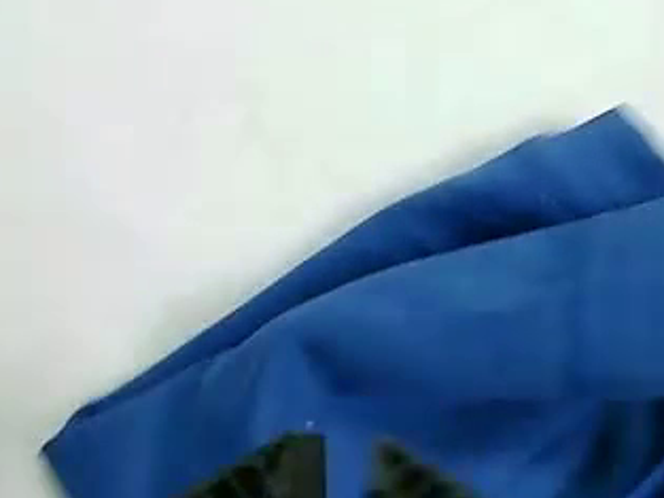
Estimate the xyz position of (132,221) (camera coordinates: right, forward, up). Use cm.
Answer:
(-5.1, 25.1, 0.7)

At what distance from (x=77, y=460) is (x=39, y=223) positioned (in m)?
0.062

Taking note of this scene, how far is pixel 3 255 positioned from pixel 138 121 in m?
0.050

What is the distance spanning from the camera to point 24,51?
0.257 metres

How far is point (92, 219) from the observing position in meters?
0.252

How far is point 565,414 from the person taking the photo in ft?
0.765

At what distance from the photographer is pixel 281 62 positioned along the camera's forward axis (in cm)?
25.1

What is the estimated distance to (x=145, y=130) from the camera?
253 mm

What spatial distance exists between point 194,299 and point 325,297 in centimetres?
3.8

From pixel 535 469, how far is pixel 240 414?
0.246ft

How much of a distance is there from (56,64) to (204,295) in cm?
7.1

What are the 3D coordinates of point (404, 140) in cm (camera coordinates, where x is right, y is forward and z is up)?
(1.8, 24.7, 2.7)

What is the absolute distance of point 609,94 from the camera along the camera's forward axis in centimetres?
24.3

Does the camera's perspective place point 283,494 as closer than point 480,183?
Yes

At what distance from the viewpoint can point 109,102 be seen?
0.833 ft

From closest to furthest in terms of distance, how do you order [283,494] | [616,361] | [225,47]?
[283,494] → [616,361] → [225,47]

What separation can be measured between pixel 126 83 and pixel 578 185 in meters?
0.118

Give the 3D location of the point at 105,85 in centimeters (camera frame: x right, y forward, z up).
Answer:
(-5.8, 25.4, 4.2)

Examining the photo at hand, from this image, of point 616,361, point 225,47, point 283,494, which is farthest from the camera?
point 225,47

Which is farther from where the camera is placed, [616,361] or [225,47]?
[225,47]

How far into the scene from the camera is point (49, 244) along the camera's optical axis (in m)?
0.253

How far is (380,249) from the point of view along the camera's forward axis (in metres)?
0.241
